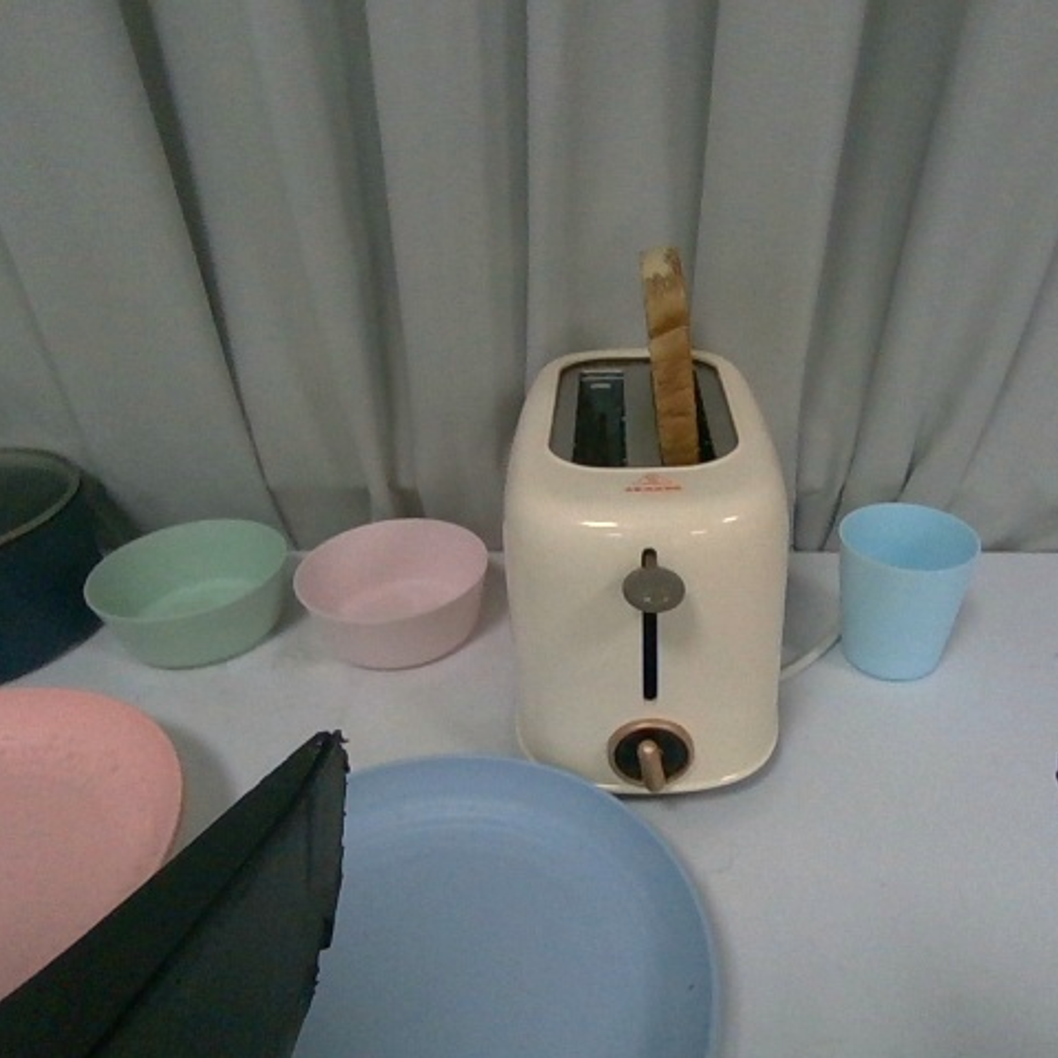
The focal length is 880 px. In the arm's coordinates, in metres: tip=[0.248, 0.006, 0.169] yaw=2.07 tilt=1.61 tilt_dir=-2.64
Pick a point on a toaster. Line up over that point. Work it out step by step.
Toaster: at (576, 618)
Where the gripper would land: below the picture
Error right in the picture ≈ -0.022 m
Error up in the picture ≈ 0.239 m
Picture right, in the arm's axes = (cos(yaw), sin(yaw)) = (cos(2.07), sin(2.07)) = (-0.479, 0.878)
Picture up, in the arm's axes = (-sin(yaw), cos(yaw)) = (-0.878, -0.479)
Move = error right × picture right + error up × picture up = -0.022 × (-0.479, 0.878) + 0.239 × (-0.878, -0.479) = (-0.199, -0.134) m
Target = tip + move = (0.248, 0.006) + (-0.199, -0.134) = (0.049, -0.128) m
Length of the move = √((-0.199)² + (-0.134)²) = 0.240 m
Lined up before the move (within 0.02 m)? 0.240 ≥ 0.02, so no
